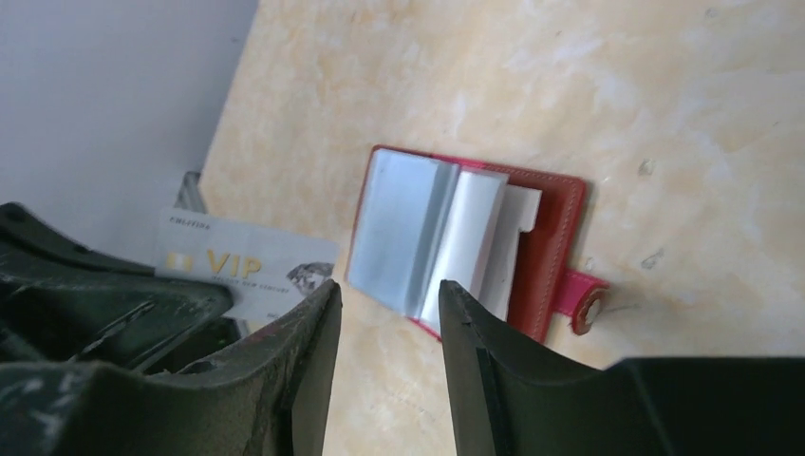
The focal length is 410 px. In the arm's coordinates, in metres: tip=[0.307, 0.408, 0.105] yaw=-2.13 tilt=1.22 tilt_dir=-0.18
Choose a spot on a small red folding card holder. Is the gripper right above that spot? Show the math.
Small red folding card holder: pixel (552, 289)
Going straight down, the gripper lands at: (499, 293)
Gap right in the image: about 0.024 m
Gap up in the image: about 0.002 m
Image right, in the arm's axes = (cos(yaw), sin(yaw)) = (cos(-2.13), sin(-2.13)) = (-0.531, -0.848)
Image up, in the arm's axes = (-sin(yaw), cos(yaw)) = (0.848, -0.531)
Move = gap right * image right + gap up * image up = 0.024 * (-0.531, -0.848) + 0.002 * (0.848, -0.531) = (-0.011, -0.021) m
New position = tip + move = (0.307, 0.408) + (-0.011, -0.021) = (0.296, 0.387) m
Length of the move = sqrt((-0.011)^2 + (-0.021)^2) = 0.024 m
Lined up (within 0.02 m)? 0.024 >= 0.02, so no
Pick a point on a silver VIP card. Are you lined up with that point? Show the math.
Silver VIP card: pixel (272, 263)
Going straight down, the gripper lands at: (499, 293)
Gap right in the image: about -0.084 m
Gap up in the image: about 0.016 m
Image right, in the arm's axes = (cos(yaw), sin(yaw)) = (cos(-2.13), sin(-2.13)) = (-0.531, -0.848)
Image up, in the arm's axes = (-sin(yaw), cos(yaw)) = (0.848, -0.531)
Move = gap right * image right + gap up * image up = -0.084 * (-0.531, -0.848) + 0.016 * (0.848, -0.531) = (0.058, 0.063) m
New position = tip + move = (0.307, 0.408) + (0.058, 0.063) = (0.365, 0.471) m
Length of the move = sqrt(0.058^2 + 0.063^2) = 0.086 m
Lined up (within 0.02 m)? 0.086 >= 0.02, so no
